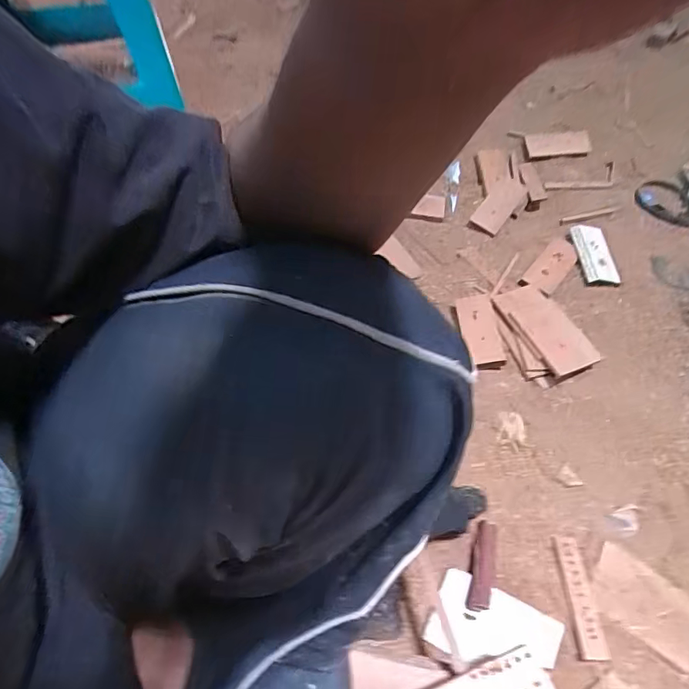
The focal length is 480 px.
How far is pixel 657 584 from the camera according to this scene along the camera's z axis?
0.56 meters

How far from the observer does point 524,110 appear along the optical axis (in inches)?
40.23

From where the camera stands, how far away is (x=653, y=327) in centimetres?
74.1

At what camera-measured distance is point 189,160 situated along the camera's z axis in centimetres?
23.7

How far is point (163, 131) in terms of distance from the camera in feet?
0.75

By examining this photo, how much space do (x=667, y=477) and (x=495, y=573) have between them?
0.27 meters

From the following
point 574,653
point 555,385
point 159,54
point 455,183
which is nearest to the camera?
point 574,653

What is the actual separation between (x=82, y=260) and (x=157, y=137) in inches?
2.62

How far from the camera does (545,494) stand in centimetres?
61.7

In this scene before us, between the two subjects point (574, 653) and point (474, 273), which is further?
point (474, 273)

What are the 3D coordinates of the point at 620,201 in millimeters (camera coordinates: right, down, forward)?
(493, -255, 865)

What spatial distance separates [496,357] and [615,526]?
26.0cm

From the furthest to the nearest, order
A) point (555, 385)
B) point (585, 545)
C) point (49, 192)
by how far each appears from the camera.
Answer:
point (555, 385) → point (585, 545) → point (49, 192)

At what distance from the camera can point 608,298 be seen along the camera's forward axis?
771mm

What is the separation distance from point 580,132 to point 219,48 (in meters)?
0.96

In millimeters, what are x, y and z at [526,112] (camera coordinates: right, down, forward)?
(389, -494, 1034)

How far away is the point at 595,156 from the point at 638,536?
678mm

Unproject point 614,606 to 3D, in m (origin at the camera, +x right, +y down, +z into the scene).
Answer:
(0.301, 0.292, 0.540)

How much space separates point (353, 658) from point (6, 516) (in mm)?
377

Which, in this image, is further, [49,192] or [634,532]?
[634,532]

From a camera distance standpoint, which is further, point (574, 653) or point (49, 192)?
point (574, 653)

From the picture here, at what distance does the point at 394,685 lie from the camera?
1.524ft

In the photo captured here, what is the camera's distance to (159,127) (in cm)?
22.8
